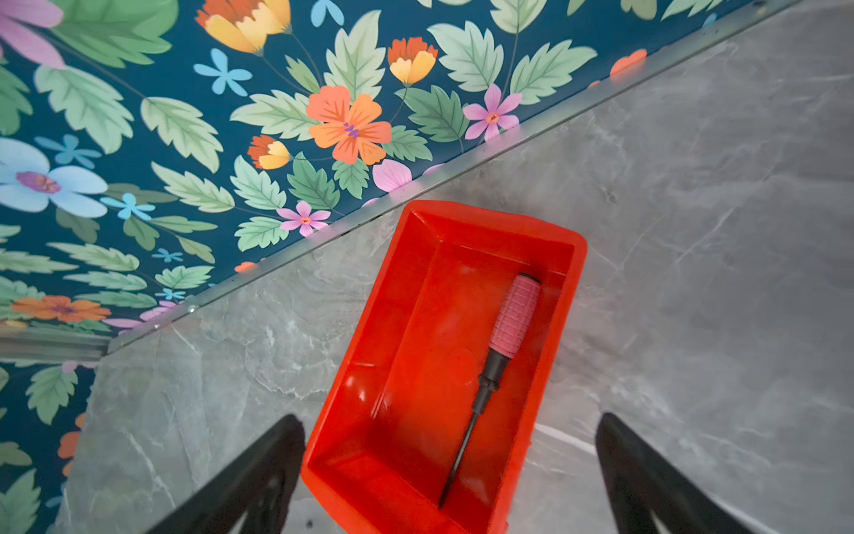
If the gripper moves 11 in in the direction it points, is it still short of the pink handle, or not?
A: Yes
B: No
B
Distance between end-effector fingertips and the bright-red shallow plastic bin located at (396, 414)?
A: 6.3 in
B: 12.4 in
C: 3.2 in
A
For alignment with the pink handle, what lateral step should the arm take?
A: left 2.4 in
B: right 2.4 in
B
